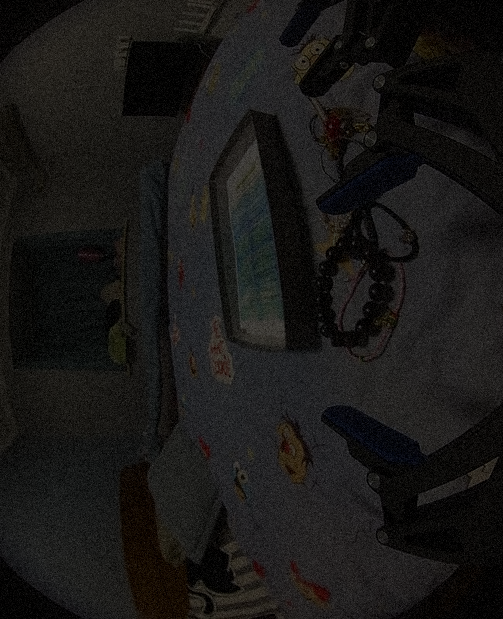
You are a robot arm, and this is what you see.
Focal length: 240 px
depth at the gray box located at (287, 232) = 22.3 cm
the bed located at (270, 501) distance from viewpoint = 33.2 cm
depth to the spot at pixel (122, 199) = 208.8 cm
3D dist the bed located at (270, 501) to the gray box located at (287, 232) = 44.3 cm
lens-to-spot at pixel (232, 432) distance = 47.4 cm
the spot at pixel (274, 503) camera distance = 32.1 cm
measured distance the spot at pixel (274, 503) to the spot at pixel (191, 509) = 51.0 cm
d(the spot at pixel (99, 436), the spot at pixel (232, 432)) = 237.2 cm
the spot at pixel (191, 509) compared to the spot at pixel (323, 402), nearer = The spot at pixel (323, 402)
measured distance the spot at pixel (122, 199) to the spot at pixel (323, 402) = 272.5 cm
